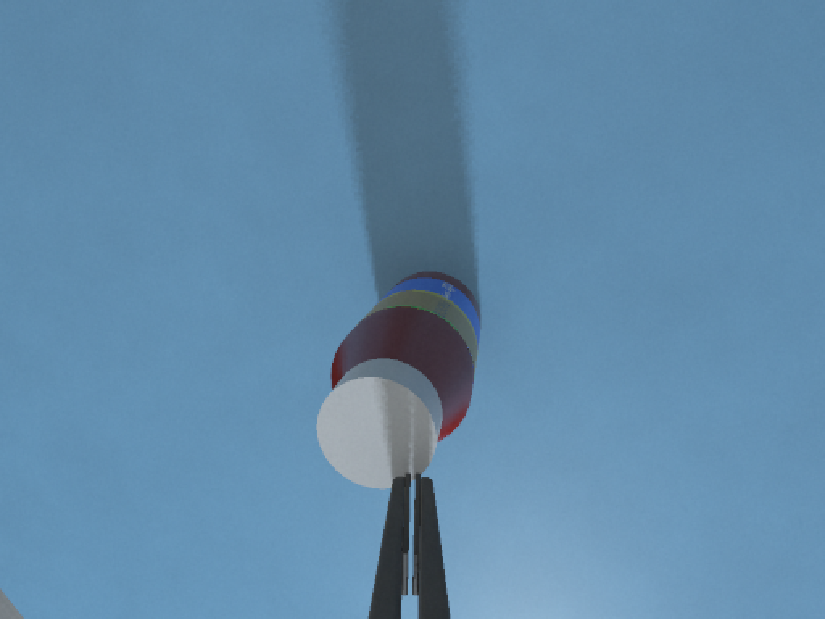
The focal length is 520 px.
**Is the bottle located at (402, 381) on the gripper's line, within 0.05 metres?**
yes

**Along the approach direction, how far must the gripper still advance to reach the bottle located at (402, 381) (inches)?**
0.5 inches or so.

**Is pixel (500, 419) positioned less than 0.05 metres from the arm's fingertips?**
no

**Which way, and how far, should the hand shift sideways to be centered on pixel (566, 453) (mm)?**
Approximately 67 millimetres to the right.

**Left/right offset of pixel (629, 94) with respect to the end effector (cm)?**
Roughly 7.8 centimetres to the right for pixel (629, 94).

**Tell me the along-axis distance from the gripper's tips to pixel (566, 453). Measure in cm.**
Close to 8.5 centimetres.

